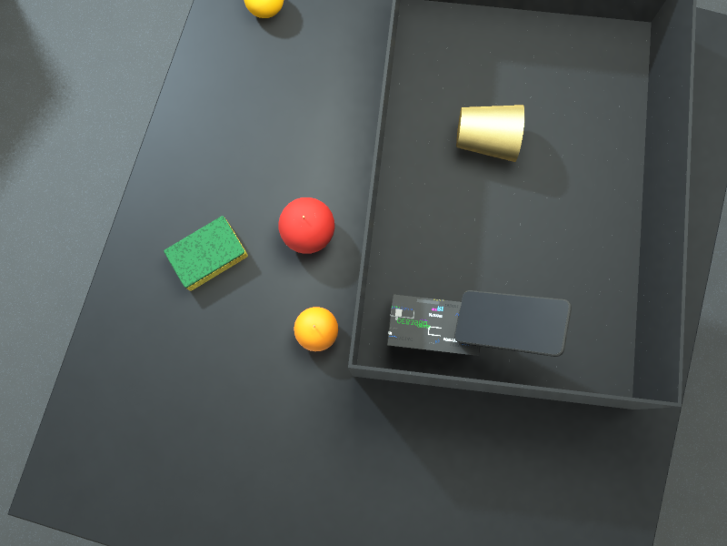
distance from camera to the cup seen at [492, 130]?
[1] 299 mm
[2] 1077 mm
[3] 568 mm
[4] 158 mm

2

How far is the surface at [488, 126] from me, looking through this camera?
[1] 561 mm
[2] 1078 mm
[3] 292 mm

2

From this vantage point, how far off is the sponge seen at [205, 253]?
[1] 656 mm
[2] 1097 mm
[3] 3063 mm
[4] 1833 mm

2

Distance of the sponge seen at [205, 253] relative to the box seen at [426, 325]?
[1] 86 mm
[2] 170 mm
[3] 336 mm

3

